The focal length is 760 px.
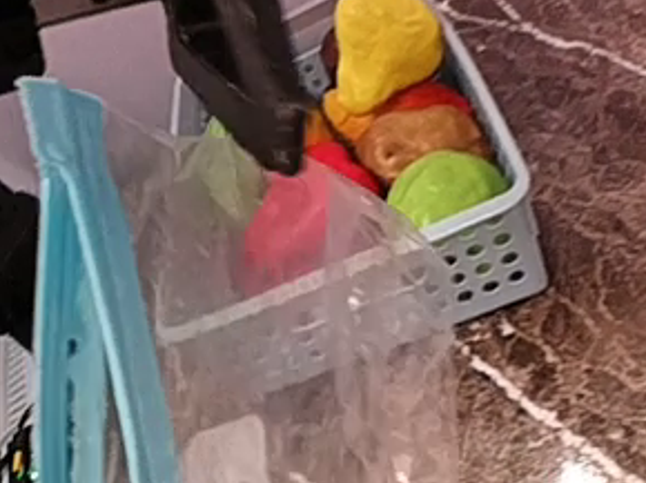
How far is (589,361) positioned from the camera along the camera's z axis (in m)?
0.370

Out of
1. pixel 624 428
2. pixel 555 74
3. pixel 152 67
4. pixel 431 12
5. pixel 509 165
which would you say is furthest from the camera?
pixel 152 67

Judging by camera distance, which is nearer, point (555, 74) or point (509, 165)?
point (509, 165)

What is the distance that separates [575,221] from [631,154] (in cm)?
6.1

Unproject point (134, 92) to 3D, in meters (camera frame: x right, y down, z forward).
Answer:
(-0.168, -0.138, 0.675)

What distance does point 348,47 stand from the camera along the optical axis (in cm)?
47.5

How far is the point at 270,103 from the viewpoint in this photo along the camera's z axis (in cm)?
11.5

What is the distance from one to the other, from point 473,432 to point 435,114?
18.3 centimetres

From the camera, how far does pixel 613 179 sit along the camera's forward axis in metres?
0.439

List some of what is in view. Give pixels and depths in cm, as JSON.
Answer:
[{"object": "zipper strip", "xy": [143, 432], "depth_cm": 7.0}, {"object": "basket", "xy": [439, 163], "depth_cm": 39.9}]

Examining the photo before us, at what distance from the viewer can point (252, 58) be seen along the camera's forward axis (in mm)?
115

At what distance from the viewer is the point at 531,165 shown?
1.570 feet

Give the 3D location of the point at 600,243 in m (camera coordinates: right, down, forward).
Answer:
(0.157, -0.001, 0.414)

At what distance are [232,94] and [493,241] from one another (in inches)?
10.21

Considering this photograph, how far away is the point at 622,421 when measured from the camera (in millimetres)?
340

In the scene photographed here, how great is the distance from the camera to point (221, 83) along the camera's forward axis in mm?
139

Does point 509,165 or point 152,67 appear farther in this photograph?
point 152,67

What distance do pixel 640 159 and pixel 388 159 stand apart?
0.155 m
